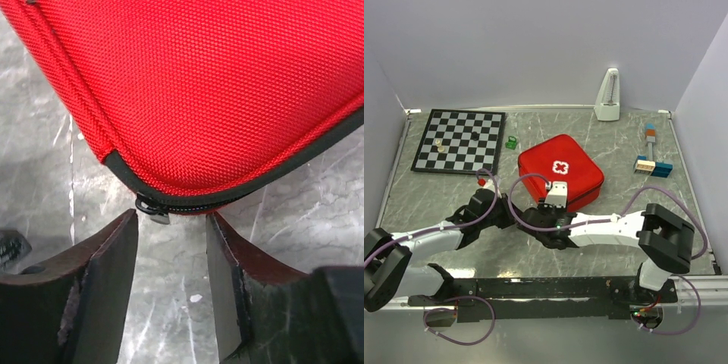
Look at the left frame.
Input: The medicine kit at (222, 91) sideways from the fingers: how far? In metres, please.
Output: 0.022 m to the right
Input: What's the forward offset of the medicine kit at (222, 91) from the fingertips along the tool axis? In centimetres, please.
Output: 2.7 cm
